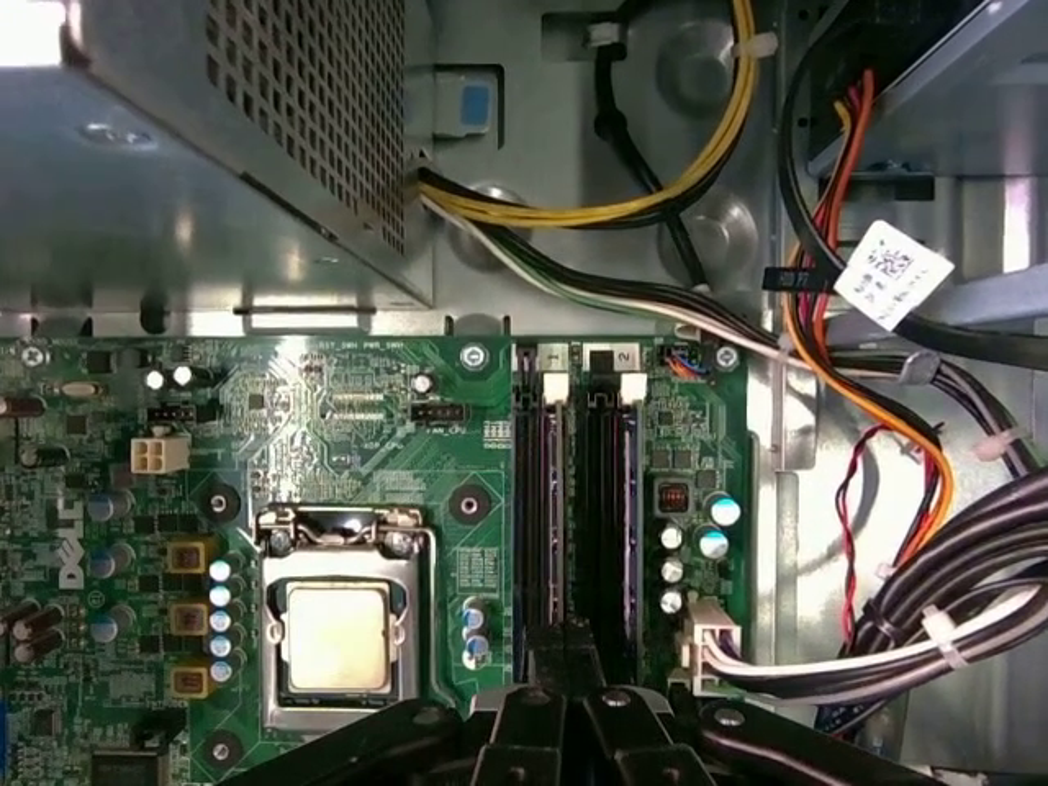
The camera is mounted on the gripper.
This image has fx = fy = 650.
quick one: x, y, z of the processor socket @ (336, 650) from the camera in cm? axes x right, y up, z backward.
[-5.3, -7.2, -18.6]
